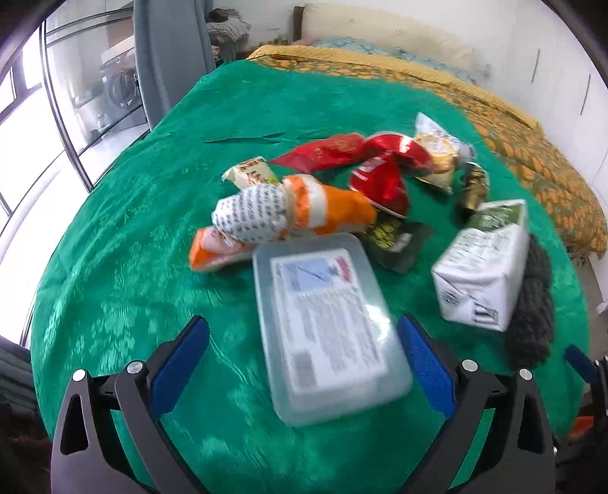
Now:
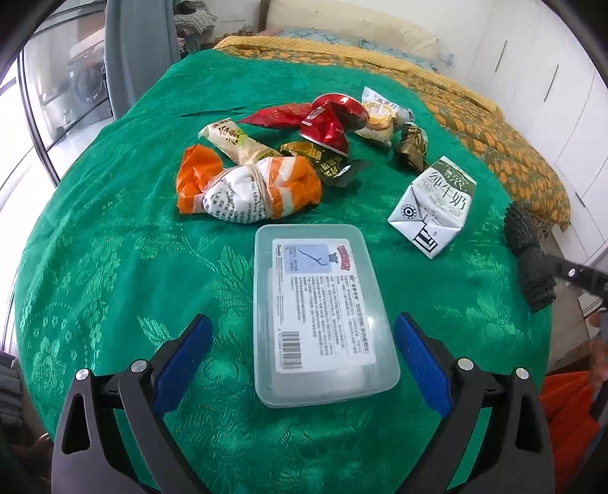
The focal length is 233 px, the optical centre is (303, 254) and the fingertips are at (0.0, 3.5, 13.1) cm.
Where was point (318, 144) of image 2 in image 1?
[374, 205]
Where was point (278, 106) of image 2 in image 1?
[321, 138]
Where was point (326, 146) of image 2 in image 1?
[383, 208]
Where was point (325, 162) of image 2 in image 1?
[379, 227]
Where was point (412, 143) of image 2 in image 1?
[477, 192]
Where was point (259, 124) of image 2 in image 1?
[298, 167]
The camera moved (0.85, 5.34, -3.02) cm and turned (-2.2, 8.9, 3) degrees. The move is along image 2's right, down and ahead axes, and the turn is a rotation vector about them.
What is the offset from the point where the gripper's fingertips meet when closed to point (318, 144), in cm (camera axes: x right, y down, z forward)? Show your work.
Match in image 1: (374, 205)
Lens distortion: too large to triangulate
Depth ≈ 19.8 cm
Right of the camera ≈ 1.4 cm
Down from the camera ≈ -10.2 cm
From the fingertips = (right, down, depth) - fingertips = (1.4, -10.2, 19.8) - (0.0, 3.5, 13.1) = (1.4, -13.7, 6.7) cm
Would the fingertips close on that exact spot? no
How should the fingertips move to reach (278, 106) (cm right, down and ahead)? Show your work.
Match in image 1: (321, 138)
Lens distortion: too large to triangulate
Depth ≈ 22.0 cm
Right of the camera ≈ -2.7 cm
Down from the camera ≈ -16.5 cm
From the fingertips = (right, down, depth) - fingertips = (-2.7, -16.5, 22.0) - (0.0, 3.5, 13.1) = (-2.7, -20.0, 8.9) cm
Would the fingertips close on that exact spot? no
